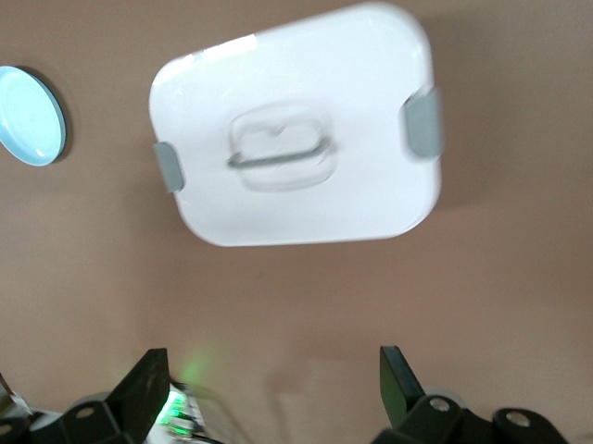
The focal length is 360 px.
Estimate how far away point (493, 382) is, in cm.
61.6
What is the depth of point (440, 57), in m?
0.459
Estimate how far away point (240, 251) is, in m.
0.667
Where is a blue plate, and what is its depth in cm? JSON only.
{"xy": [31, 116], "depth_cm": 68.7}
